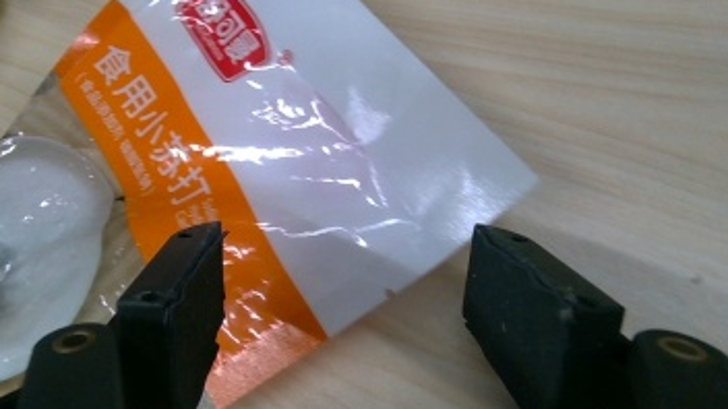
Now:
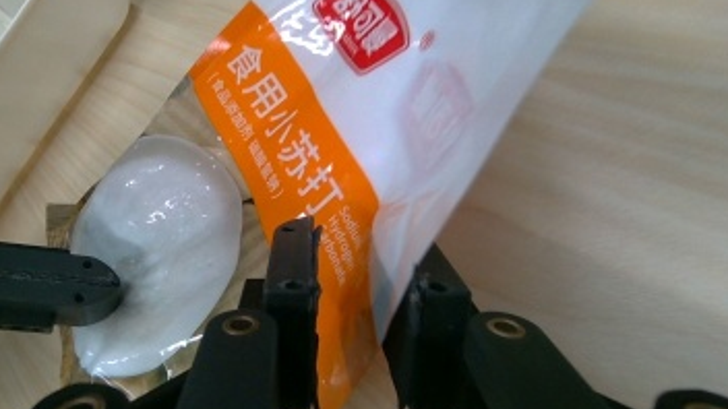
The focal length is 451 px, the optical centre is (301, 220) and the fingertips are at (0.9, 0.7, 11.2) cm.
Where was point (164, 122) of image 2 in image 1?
[31, 122]
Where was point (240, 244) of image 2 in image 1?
[104, 236]
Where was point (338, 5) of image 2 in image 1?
[200, 8]
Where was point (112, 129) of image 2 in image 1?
out of view
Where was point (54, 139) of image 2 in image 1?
out of view
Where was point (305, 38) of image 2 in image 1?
[170, 40]
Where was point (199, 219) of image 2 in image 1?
[70, 218]
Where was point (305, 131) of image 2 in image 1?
[175, 132]
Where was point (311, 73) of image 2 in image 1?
[178, 75]
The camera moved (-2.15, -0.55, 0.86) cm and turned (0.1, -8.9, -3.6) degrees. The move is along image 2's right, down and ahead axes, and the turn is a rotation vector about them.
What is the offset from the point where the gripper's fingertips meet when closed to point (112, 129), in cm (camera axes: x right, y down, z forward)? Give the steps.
In image 1: out of view, so can't triangulate
Depth ≈ 24.4 cm
Right of the camera = (x − centre x) × depth ÷ focal length = (112 − 301) × 24.4 ÷ 451 = -10.2 cm
Down from the camera = (y − centre y) × depth ÷ focal length = (129 − 220) × 24.4 ÷ 451 = -4.9 cm
Offset = (right, down, depth) − fingertips = (-10.2, -4.9, 24.4) − (0.9, 0.7, 11.2) = (-11.1, -5.6, 13.2) cm
Between the fingers? no
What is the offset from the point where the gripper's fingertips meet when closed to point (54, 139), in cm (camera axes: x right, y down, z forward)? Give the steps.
In image 1: out of view, so can't triangulate
Depth ≈ 27.2 cm
Right of the camera = (x − centre x) × depth ÷ focal length = (54 − 301) × 27.2 ÷ 451 = -14.9 cm
Down from the camera = (y − centre y) × depth ÷ focal length = (139 − 220) × 27.2 ÷ 451 = -4.9 cm
Offset = (right, down, depth) − fingertips = (-14.9, -4.9, 27.2) − (0.9, 0.7, 11.2) = (-15.8, -5.6, 16.0) cm
Between the fingers? no
